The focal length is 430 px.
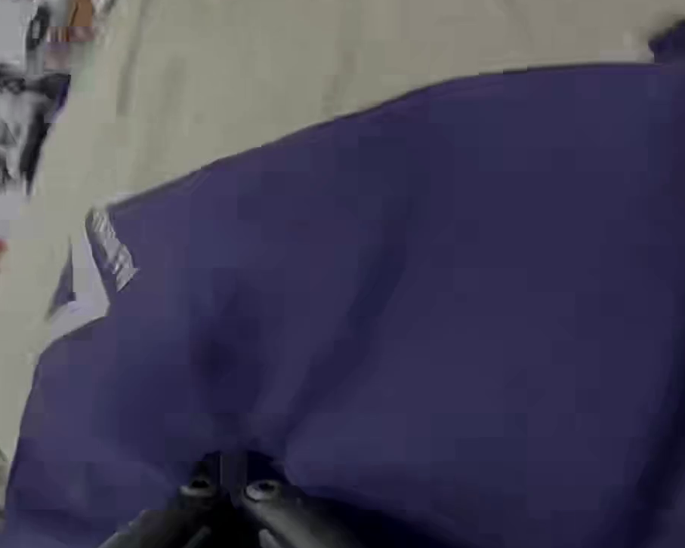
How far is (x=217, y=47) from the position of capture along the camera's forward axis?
9.25 inches

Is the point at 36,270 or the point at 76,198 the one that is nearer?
the point at 76,198

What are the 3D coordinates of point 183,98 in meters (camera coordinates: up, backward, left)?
(0.115, -0.249, 0.098)

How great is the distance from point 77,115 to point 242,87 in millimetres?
528

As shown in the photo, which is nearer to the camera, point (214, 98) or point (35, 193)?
point (214, 98)

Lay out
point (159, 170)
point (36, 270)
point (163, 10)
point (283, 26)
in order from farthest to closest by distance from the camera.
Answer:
1. point (36, 270)
2. point (163, 10)
3. point (159, 170)
4. point (283, 26)

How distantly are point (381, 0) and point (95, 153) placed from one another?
0.370m

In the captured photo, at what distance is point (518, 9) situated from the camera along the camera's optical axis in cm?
10.5

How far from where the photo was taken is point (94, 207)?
0.325 m

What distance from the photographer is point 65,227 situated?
418 millimetres

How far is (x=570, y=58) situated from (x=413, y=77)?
0.166 ft

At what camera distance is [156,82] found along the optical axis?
0.980ft

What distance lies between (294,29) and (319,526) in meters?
0.195

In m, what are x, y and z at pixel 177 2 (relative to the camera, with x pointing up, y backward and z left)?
(0.254, -0.324, 0.139)

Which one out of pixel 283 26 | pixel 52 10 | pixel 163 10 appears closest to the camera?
pixel 283 26

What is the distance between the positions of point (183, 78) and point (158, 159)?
61 mm

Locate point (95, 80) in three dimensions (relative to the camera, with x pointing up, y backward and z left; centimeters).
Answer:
(29.2, -51.6, 35.0)

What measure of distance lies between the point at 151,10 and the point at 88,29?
71.8cm

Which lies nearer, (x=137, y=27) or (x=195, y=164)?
(x=195, y=164)

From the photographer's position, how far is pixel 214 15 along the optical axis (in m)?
0.251

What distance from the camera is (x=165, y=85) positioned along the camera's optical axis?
283mm

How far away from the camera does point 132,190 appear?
27.7 centimetres

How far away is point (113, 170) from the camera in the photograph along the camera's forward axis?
323mm
